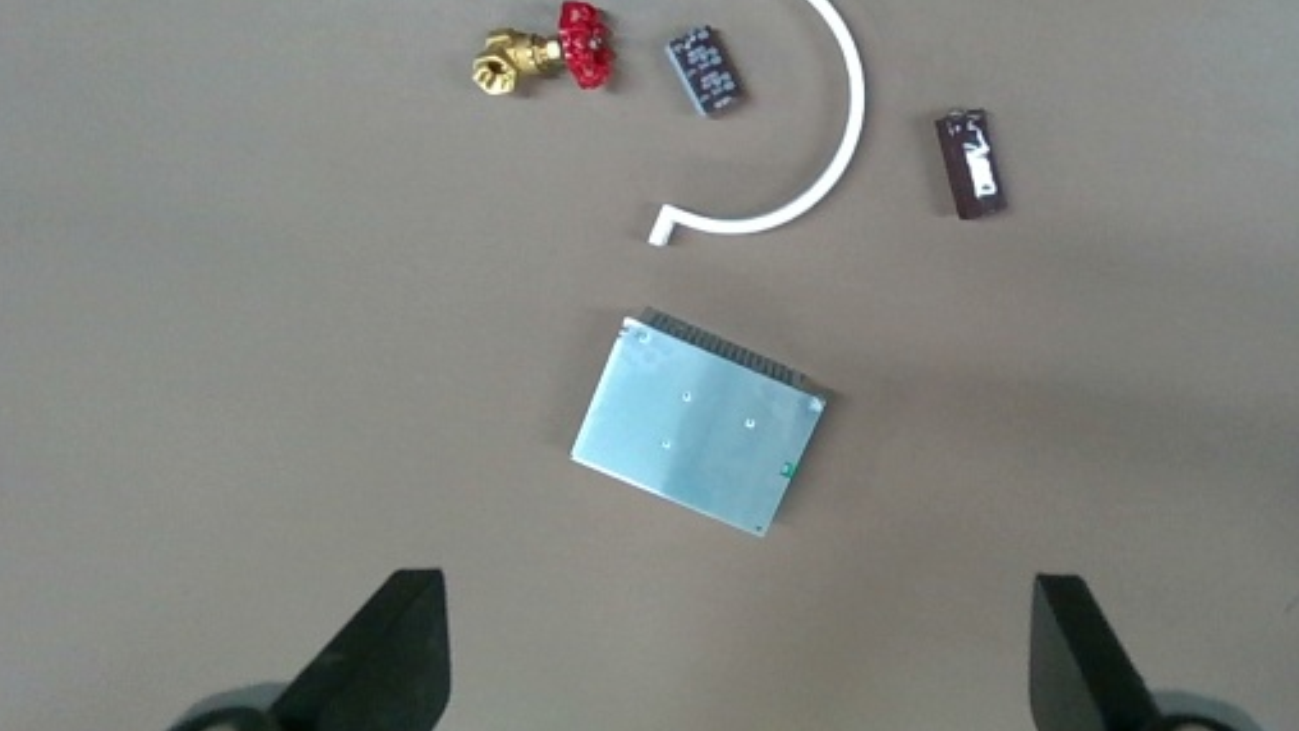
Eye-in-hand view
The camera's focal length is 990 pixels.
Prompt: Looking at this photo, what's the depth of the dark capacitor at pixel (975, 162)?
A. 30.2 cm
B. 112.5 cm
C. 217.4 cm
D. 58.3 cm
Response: D

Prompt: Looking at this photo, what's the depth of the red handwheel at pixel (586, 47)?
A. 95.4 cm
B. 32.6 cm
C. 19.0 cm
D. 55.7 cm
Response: D

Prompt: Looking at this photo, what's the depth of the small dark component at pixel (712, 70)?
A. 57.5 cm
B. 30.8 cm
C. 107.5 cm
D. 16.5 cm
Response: A

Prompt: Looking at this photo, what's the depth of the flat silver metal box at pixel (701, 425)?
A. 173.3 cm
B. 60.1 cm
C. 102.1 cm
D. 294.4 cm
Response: B

